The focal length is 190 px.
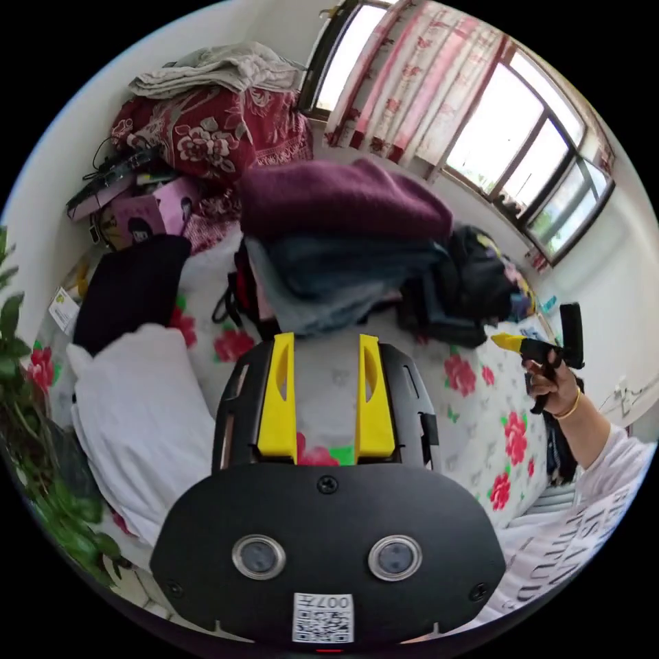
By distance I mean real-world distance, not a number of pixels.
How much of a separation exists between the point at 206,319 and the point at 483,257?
74.1 centimetres

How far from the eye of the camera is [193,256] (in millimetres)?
505

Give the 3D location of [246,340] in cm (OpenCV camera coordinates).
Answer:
(-20.0, 1.2, 42.5)

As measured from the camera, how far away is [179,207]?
40.8 centimetres

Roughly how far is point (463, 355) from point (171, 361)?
83.7 centimetres

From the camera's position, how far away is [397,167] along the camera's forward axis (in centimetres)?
104.7

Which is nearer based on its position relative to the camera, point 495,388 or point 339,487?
point 339,487

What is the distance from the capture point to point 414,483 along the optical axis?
46 mm

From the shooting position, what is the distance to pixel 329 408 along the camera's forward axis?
15.85 inches

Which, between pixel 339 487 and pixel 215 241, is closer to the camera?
pixel 339 487

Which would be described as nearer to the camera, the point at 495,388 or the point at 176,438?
the point at 176,438

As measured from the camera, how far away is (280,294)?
0.366 metres

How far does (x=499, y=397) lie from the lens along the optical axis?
55.9cm

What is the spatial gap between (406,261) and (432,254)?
7.6cm

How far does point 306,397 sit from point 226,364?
19.1 cm

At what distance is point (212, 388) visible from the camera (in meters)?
0.353

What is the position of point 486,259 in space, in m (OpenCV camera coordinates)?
(0.417, -0.206, 0.398)

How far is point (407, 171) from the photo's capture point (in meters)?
1.055

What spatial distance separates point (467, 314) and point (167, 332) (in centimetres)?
68.8

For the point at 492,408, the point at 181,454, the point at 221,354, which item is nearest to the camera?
the point at 181,454

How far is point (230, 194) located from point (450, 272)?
2.408ft

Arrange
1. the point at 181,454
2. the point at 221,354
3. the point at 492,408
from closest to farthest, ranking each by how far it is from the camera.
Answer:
the point at 181,454 → the point at 221,354 → the point at 492,408

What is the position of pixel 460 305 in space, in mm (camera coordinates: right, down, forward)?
(301, -69, 391)
